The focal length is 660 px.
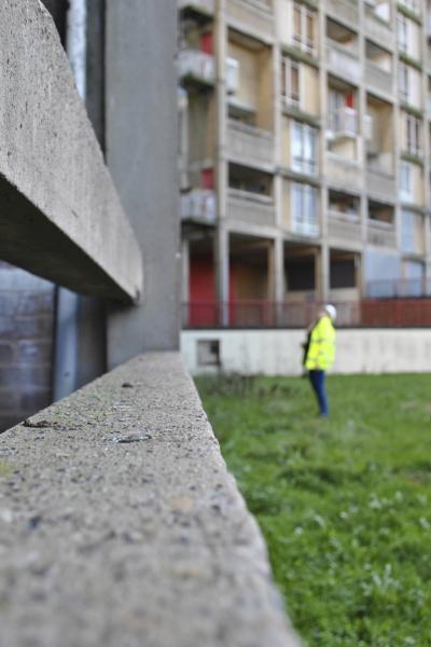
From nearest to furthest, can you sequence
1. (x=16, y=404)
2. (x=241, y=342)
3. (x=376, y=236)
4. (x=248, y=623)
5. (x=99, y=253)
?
1. (x=248, y=623)
2. (x=99, y=253)
3. (x=16, y=404)
4. (x=241, y=342)
5. (x=376, y=236)

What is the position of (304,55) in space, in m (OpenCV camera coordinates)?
(3.64, -10.97, 27.17)

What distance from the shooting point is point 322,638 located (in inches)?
132

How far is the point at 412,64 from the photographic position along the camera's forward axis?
3359 centimetres

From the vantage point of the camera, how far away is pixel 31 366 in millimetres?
5762

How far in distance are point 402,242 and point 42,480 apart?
33.5m

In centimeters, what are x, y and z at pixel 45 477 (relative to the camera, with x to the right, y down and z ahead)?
(-30, 28, 119)

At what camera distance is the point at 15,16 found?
5.25 ft

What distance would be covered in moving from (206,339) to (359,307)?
6780 mm

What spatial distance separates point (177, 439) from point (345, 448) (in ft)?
21.5

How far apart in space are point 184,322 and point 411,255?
16.1 m

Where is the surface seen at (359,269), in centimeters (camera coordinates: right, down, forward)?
(652, -246, 3003)

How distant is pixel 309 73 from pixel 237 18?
4.67 metres

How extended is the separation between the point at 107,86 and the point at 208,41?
794 inches

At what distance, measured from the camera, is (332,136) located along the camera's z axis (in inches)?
1194

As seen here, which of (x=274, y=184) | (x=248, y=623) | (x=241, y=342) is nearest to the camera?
(x=248, y=623)

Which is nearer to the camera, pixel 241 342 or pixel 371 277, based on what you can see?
pixel 241 342

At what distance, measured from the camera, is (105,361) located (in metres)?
6.11

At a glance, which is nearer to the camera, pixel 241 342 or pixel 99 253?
pixel 99 253

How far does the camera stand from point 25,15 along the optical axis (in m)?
1.68

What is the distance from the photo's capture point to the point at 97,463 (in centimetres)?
133

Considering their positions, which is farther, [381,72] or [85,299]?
[381,72]

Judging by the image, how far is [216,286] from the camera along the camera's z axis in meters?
23.8
